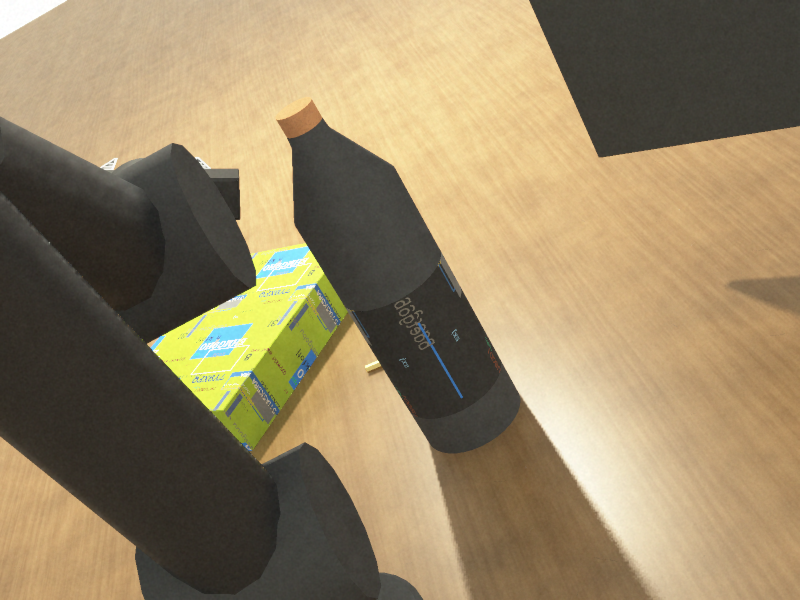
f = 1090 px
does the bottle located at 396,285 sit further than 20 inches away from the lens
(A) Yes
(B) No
A
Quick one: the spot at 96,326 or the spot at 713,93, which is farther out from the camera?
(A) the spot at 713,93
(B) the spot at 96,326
A
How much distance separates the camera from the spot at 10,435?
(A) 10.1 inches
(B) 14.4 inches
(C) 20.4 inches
C
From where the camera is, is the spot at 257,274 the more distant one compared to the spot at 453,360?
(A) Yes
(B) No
A
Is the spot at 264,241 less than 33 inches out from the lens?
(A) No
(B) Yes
A
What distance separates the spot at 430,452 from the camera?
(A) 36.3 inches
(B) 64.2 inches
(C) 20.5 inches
A
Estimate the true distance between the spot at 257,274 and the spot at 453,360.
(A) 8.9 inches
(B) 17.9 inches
B
